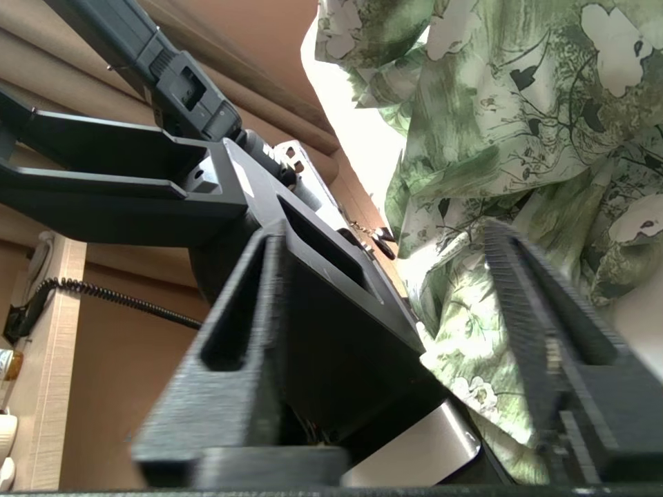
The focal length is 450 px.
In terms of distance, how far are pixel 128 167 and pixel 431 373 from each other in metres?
0.289

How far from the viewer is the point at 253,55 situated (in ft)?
5.014

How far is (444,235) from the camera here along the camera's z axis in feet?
1.372

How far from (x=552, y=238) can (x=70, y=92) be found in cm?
154.2

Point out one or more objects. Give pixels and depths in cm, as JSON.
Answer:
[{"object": "hanging shirt", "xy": [532, 104], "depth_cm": 28.1}]

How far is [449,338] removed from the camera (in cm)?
37.1

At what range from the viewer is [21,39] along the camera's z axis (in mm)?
1322

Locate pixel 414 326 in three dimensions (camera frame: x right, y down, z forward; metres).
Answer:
(0.084, 0.079, 0.448)

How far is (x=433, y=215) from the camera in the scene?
0.428m

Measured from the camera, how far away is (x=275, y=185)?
400 mm

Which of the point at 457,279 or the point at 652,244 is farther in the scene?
the point at 457,279

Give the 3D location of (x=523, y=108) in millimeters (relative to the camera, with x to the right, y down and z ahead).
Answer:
(126, -92, 286)

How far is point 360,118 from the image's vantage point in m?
0.616

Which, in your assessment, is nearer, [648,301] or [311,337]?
[648,301]

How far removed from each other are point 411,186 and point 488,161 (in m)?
0.081

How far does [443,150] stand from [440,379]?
188 mm

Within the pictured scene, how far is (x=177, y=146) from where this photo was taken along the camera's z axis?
33.2cm

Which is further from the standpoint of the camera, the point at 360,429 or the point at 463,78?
the point at 360,429
